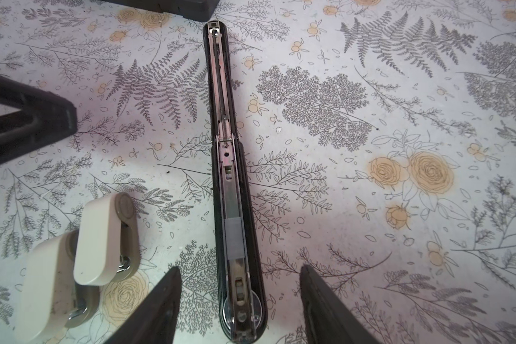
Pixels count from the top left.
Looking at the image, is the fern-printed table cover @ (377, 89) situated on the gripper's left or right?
Right.
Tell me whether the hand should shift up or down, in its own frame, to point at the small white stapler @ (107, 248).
Down.
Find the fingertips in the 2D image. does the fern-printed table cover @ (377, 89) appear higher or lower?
Higher.
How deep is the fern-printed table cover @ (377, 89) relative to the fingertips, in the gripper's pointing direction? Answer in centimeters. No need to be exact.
Around 16 centimeters.
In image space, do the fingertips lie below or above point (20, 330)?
Above.
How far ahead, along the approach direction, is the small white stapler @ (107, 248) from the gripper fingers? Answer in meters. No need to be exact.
Around 0.04 meters.
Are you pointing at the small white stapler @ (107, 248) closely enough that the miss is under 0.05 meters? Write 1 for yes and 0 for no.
0
